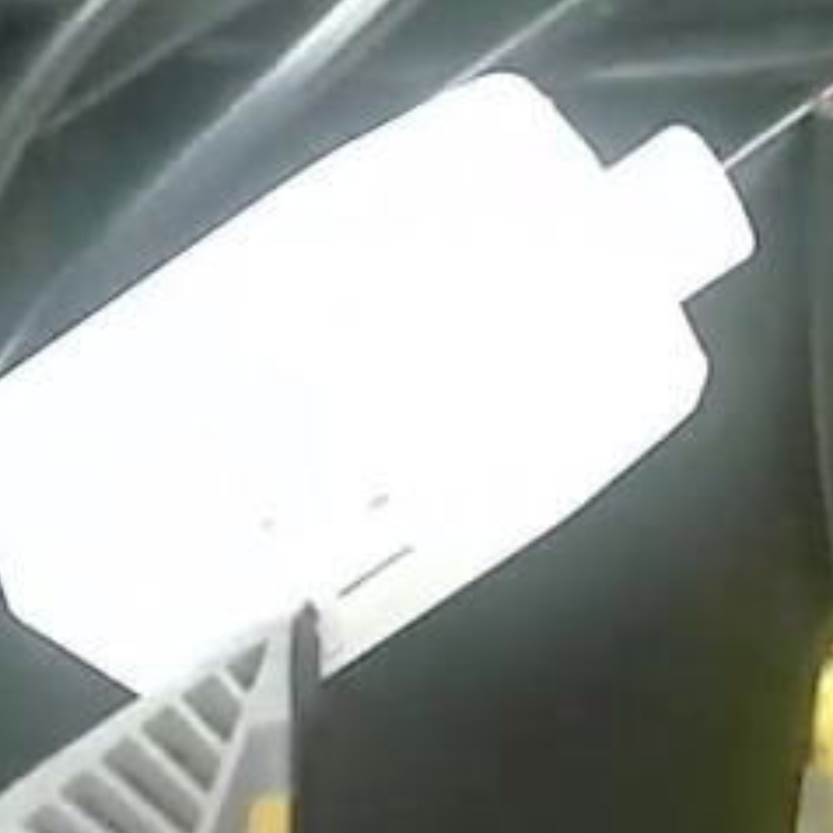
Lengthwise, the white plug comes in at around 6.0 centimeters.
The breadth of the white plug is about 3.3 centimeters.
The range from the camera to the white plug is 11.1 centimeters.
